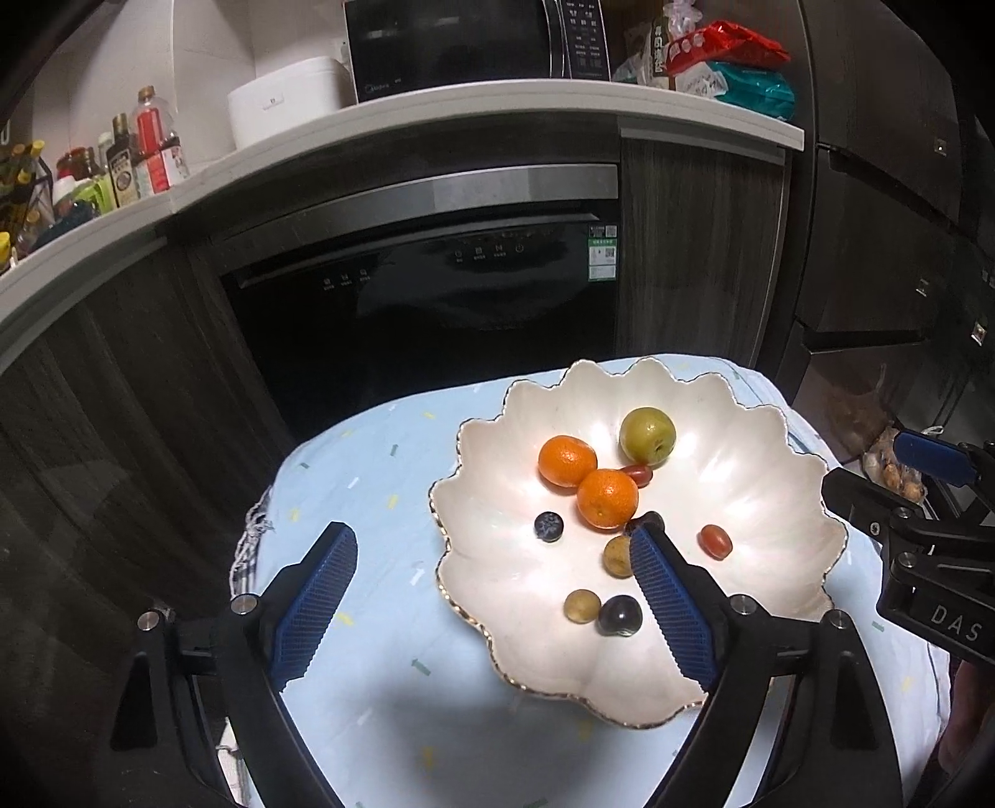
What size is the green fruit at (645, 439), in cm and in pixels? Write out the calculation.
Actual span ≈ 4.8 cm
Opposite edges: (640, 466), (653, 407)
Span in pixels = √((653 − 640)² + (466 − 407)²) = 60 px
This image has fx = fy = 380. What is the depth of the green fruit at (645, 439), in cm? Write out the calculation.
Distance from the camera = focal length × actual span ÷ span in pixels = 380 × 4.8 ÷ 60 = 30.4 cm
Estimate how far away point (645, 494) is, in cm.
28.8
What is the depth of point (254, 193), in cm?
36.8
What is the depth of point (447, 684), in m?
0.201
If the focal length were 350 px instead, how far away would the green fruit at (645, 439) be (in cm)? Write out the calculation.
Distance from the camera = focal length × actual span ÷ span in pixels = 350 × 4.8 ÷ 60 = 28.0 cm
